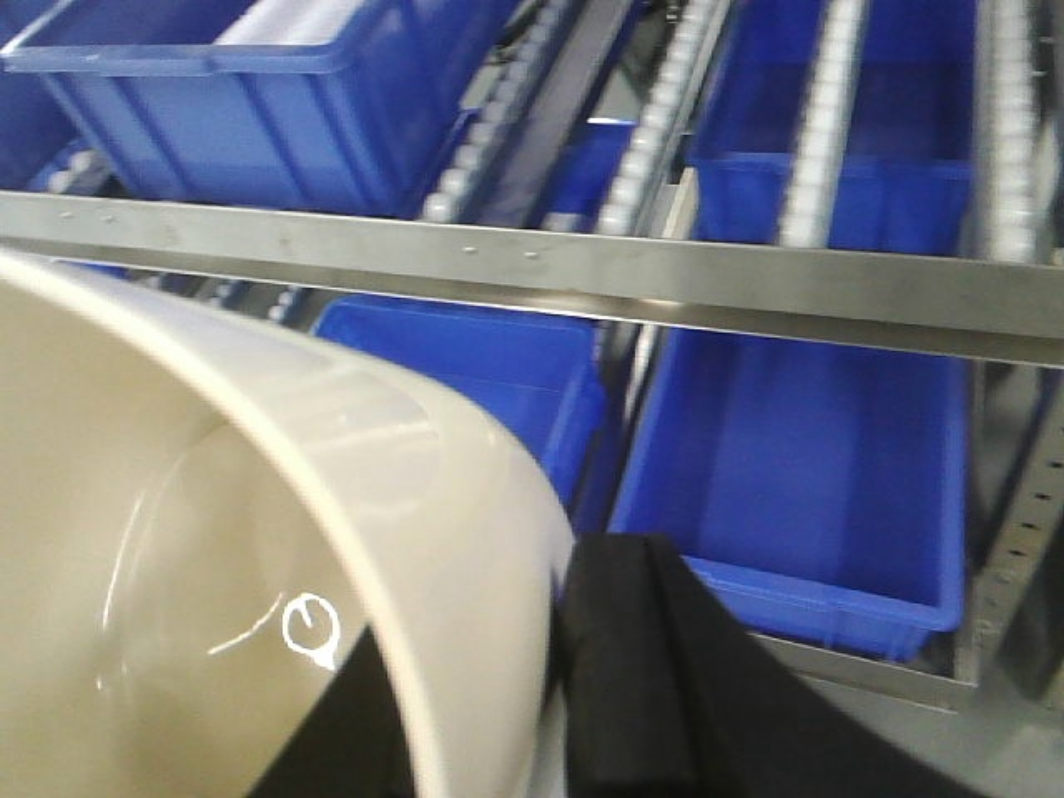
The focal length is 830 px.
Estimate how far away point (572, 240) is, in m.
0.642
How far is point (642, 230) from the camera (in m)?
0.728
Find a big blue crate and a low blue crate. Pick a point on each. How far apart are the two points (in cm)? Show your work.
Big blue crate: pixel (903, 92), depth ≈ 132.6 cm
Low blue crate: pixel (800, 466), depth ≈ 112.3 cm
Difference across the image ≈ 61.5 cm
Depth difference = 132.6 - 112.3 = 20.3 cm
Straight-line distance = √(difference across the image² + depth difference²) = √(61.5² + 20.3²) = 64.8 cm
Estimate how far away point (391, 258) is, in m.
0.703
